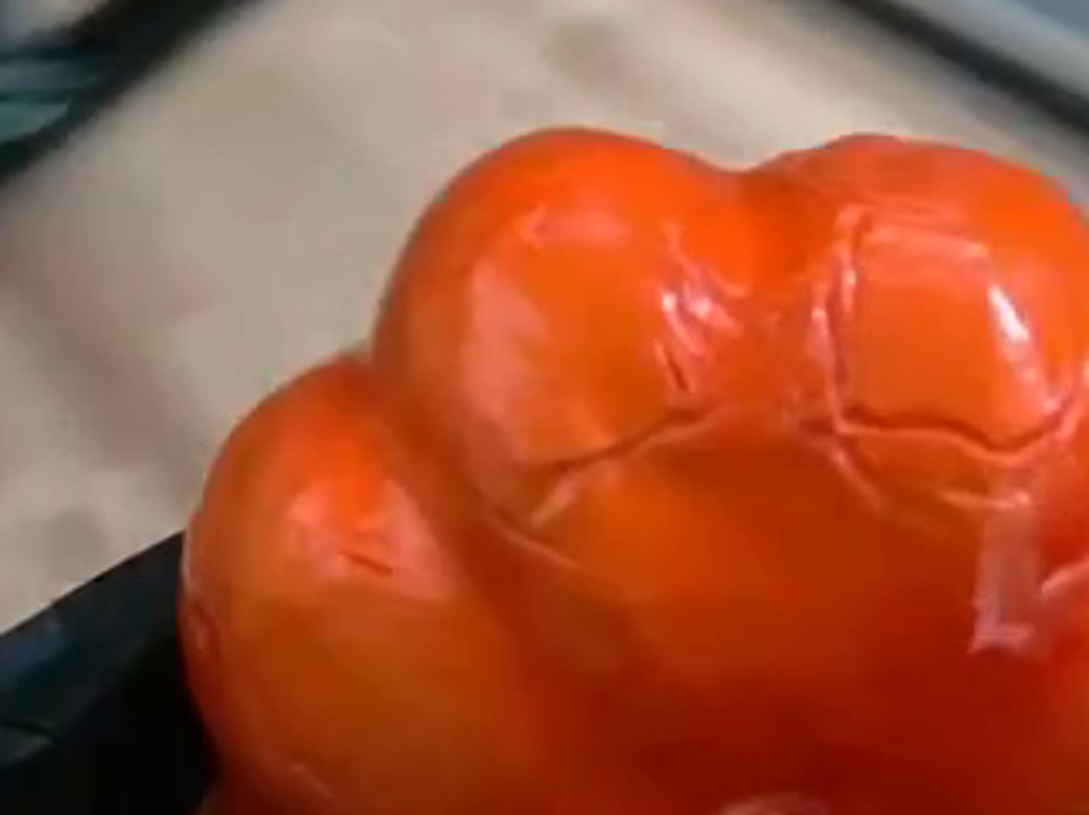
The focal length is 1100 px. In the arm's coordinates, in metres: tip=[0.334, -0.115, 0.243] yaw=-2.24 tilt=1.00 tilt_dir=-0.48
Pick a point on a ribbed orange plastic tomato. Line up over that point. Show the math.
Ribbed orange plastic tomato: at (769, 600)
Where the gripper would land: (735, 514)
Gap right in the picture ≈ 0.008 m
Gap up in the picture ≈ -0.023 m
Picture right, in the arm's axes = (cos(yaw), sin(yaw)) = (cos(-2.24), sin(-2.24)) = (-0.620, -0.784)
Picture up, in the arm's axes = (-sin(yaw), cos(yaw)) = (0.784, -0.620)
Move = gap right * picture right + gap up * picture up = 0.008 * (-0.620, -0.784) + (-0.023) * (0.784, -0.620) = (-0.023, 0.008) m
New position = tip + move = (0.334, -0.115) + (-0.023, 0.008) = (0.311, -0.107) m
Length of the move = sqrt((-0.023)^2 + 0.008^2) = 0.024 m
Lined up before moving (within 0.02 m)? 0.024 >= 0.02, so no
